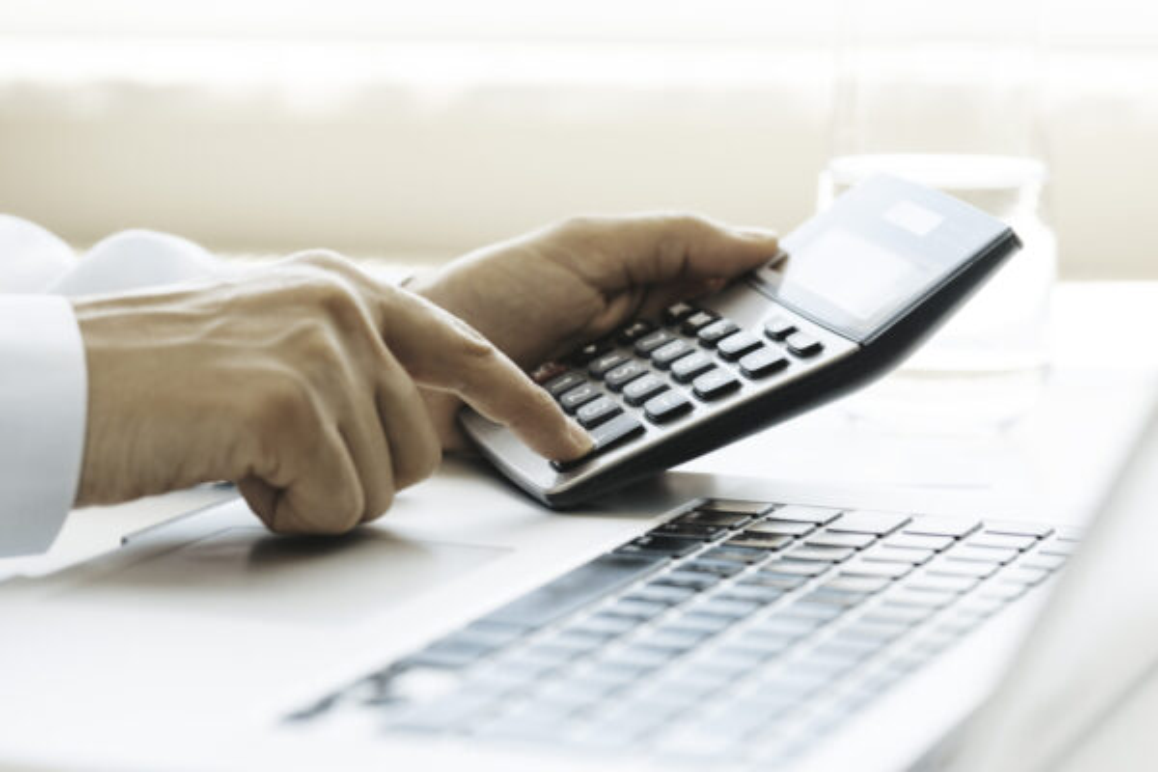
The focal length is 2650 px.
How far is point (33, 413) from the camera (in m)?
0.719
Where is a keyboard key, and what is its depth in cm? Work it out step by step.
Pixel: (576, 589)
Opposite edges: (485, 620), (664, 556)
Apparent size = sqrt((664 - 485)^2 + (620 - 556)^2) = 190 px
Physical size ≈ 4.8 cm
Depth = focal length * physical size / apparent size = 2650 * 4.8 / 190 = 66.9 cm
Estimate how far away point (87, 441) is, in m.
0.720
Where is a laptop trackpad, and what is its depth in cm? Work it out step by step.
Pixel: (290, 574)
Opposite edges: (74, 593), (506, 551)
Apparent size = sqrt((506 - 74)^2 + (593 - 551)^2) = 434 px
Physical size ≈ 11.6 cm
Depth = focal length * physical size / apparent size = 2650 * 11.6 / 434 = 70.8 cm
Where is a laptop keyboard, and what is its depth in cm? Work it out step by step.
Pixel: (715, 634)
Opposite edges: (298, 715), (1074, 547)
Apparent size = sqrt((1074 - 298)^2 + (715 - 547)^2) = 794 px
Physical size ≈ 18.7 cm
Depth = focal length * physical size / apparent size = 2650 * 18.7 / 794 = 62.4 cm
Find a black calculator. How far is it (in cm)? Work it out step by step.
Pixel: (761, 338)
Opposite edges: (506, 473), (992, 219)
Apparent size = sqrt((992 - 506)^2 + (473 - 219)^2) = 548 px
Physical size ≈ 16.9 cm
Depth = focal length * physical size / apparent size = 2650 * 16.9 / 548 = 81.7 cm
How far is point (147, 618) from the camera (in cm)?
66.9
